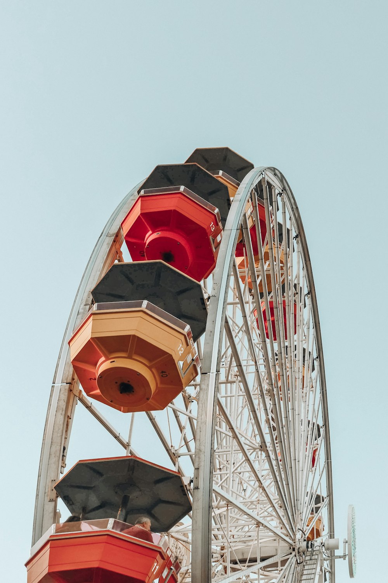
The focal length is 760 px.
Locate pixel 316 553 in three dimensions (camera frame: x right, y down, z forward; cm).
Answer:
(259, 555, 1619)

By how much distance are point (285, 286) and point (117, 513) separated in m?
7.12

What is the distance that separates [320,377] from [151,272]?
939 centimetres

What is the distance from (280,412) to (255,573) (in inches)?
125

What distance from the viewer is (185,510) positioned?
39.7 feet

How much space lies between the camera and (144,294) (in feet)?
42.2

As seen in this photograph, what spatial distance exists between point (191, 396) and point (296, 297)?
675 centimetres

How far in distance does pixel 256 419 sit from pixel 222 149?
7.83 m

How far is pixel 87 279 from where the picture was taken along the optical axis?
1355 centimetres

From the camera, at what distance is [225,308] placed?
1123 cm

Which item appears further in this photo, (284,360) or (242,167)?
(242,167)

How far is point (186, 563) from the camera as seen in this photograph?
15.2 m

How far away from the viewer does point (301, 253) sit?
65.0ft

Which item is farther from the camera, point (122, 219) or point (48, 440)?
point (122, 219)

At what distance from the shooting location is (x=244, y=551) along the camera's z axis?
1580 cm

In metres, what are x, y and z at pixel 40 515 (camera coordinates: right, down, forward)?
(-2.17, 3.16, 10.77)

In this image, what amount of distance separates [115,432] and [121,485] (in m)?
1.10

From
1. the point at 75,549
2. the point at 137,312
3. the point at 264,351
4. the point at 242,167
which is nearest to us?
the point at 75,549

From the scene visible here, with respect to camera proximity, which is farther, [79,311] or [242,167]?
[242,167]

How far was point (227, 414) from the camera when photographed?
37.6ft

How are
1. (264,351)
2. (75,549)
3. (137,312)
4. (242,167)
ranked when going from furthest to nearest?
(242,167)
(264,351)
(137,312)
(75,549)

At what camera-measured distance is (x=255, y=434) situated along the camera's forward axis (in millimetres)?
17875

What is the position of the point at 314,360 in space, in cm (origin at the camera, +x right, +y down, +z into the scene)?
(342, 195, 2161)
